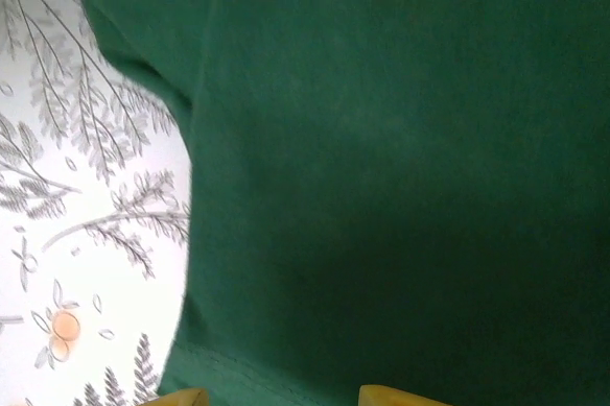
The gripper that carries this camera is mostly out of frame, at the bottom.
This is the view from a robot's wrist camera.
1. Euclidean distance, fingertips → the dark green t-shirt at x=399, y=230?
About 4.9 cm.
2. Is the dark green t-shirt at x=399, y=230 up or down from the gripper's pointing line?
Up.
